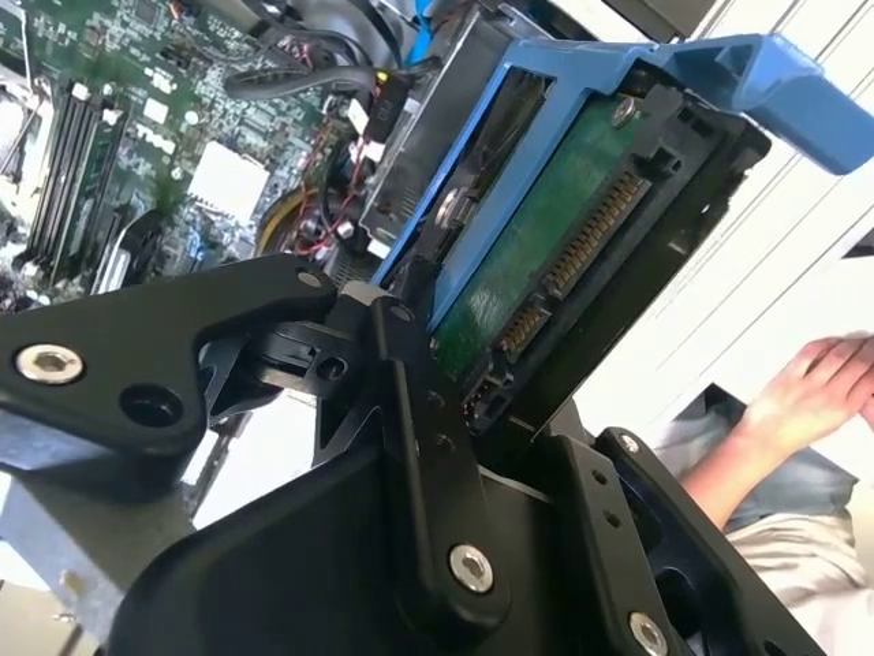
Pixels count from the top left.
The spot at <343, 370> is 295 millimetres above the tabletop.
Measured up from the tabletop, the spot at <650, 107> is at 289 millimetres.
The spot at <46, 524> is 341 millimetres above the tabletop.
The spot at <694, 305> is 0 millimetres above the tabletop.
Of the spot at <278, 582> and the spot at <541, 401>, the spot at <278, 582> is higher.
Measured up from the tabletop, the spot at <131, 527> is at 340 millimetres.
